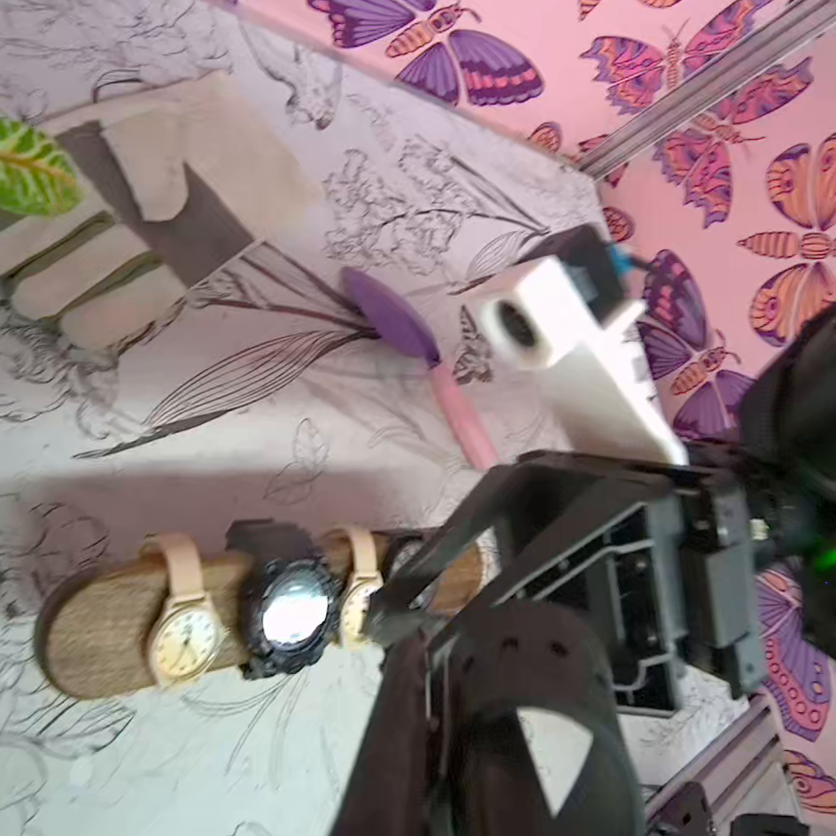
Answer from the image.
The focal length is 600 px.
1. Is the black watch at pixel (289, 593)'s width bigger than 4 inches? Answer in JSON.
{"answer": false}
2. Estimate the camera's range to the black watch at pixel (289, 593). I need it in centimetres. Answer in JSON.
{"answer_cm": 29.6}
